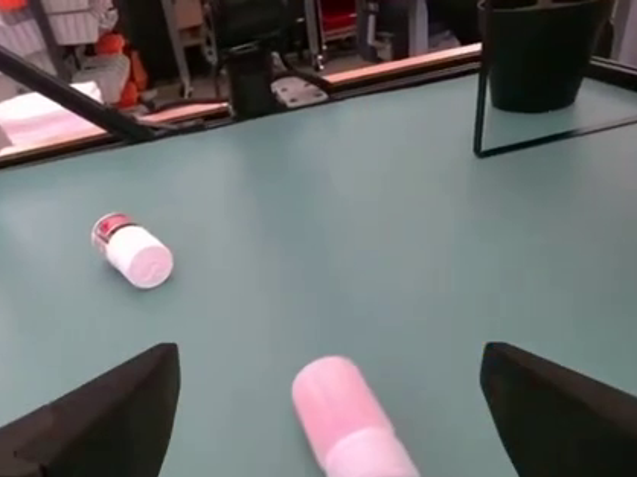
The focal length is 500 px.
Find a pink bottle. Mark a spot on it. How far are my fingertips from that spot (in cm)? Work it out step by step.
Where the fingertips would meet: pixel (330, 360), depth ≈ 10.9 cm
Pink bottle: pixel (360, 451), depth ≈ 18.2 cm
Forward = object depth − fingertip depth = 18.2 − 10.9 = 7.3 cm
Right of the fingertips ≈ 1.8 cm
Down from the fingertips ≈ 4.6 cm
Straight-line distance = √(forward² + right² + down²) = √(7.3² + 1.8² + 4.6²) = 8.8 cm
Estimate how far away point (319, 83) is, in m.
0.60
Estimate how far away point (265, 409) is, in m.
0.24
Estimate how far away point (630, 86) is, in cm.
49.7
